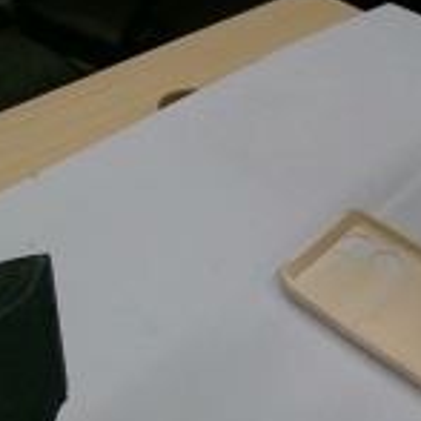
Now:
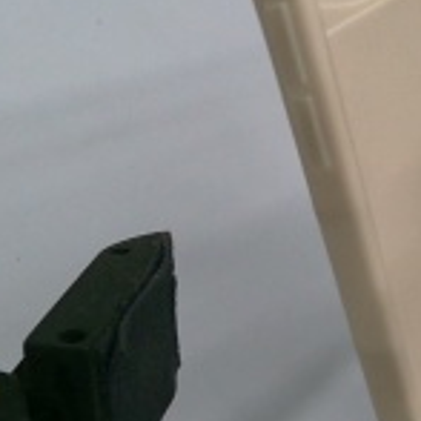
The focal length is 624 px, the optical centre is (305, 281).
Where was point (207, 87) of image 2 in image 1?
[293, 192]
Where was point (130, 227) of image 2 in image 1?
[266, 327]
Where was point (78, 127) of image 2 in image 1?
[206, 259]
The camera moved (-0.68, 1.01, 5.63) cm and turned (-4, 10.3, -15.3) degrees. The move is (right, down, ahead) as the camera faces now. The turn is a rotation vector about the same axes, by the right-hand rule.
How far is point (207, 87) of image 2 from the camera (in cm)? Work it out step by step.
In image 1: (293, 192)
Lens distortion: small
Corrected for the turn = (293, 192) rotated by (4, -10.3, 15.3) degrees = (210, 130)
Disparity in y = 130 - 87 = 43 px
Pixels from centre = 130 - 281 = -151 px
Depth = (focal length × move down - pixels from centre × move ahead) / disparity = (624 × 1.01 - (-151) × 5.63) / 43 = (630.24 - (-850.13)) / 43 = 1480.37 / 43 = 34.4 cm
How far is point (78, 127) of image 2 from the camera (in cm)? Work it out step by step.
In image 1: (206, 259)
Lens distortion: small
Corrected for the turn = (206, 259) rotated by (4, -10.3, 15.3) degrees = (103, 171)
Disparity in y = 171 - 127 = 44 px
Pixels from centre = 171 - 281 = -110 px
Depth = (focal length × move down - pixels from centre × move ahead) / disparity = (624 × 1.01 - (-110) × 5.63) / 44 = (630.24 - (-619.3)) / 44 = 1249.54 / 44 = 28.4 cm
